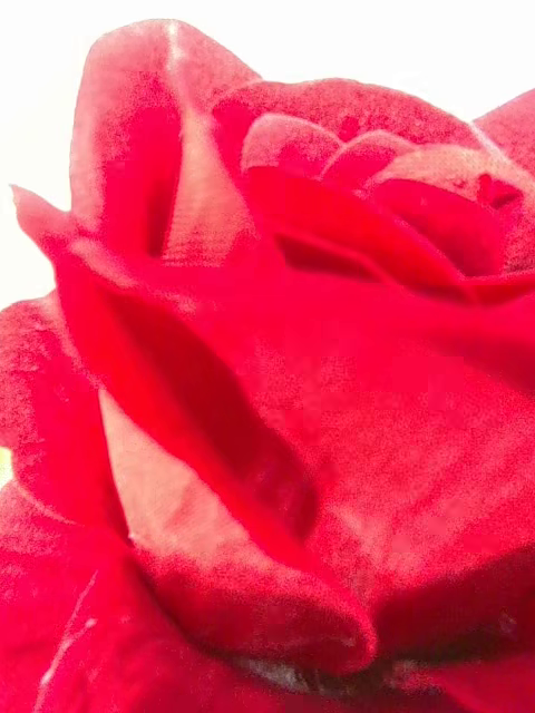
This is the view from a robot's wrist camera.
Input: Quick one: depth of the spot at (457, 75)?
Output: That's 6.7 in.
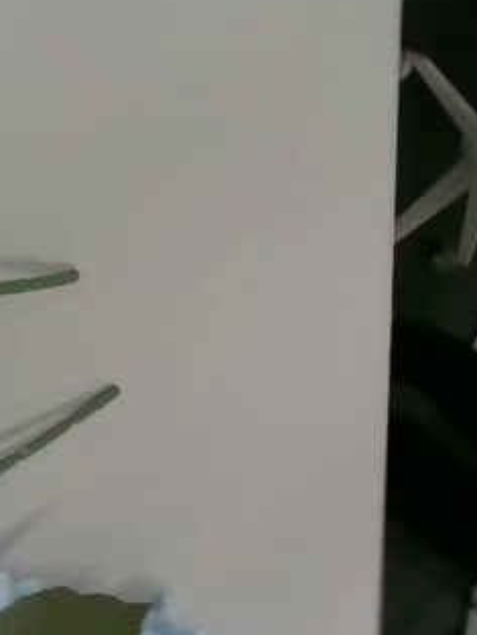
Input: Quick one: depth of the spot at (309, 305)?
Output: That's 19.5 in.
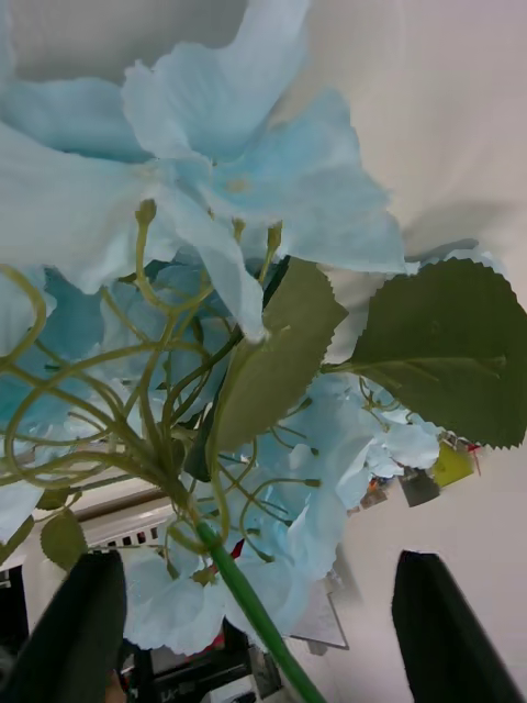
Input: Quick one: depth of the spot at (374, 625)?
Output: That's 126.4 in.
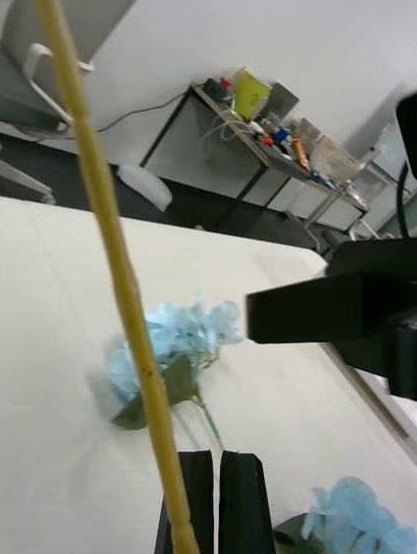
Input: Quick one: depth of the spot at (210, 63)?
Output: That's 88.0 in.
